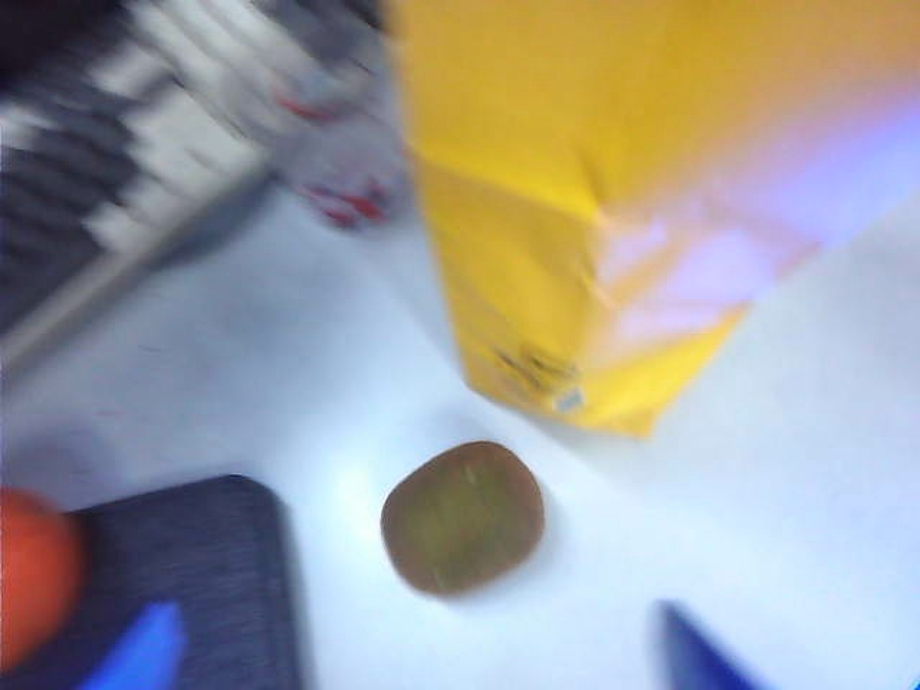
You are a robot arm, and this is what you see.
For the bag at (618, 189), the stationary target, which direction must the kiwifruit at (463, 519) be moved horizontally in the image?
right
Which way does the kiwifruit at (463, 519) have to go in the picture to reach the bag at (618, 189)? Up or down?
up
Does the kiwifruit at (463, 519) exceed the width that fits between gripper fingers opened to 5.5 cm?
Yes.
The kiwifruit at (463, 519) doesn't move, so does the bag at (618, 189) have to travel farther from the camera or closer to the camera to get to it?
farther
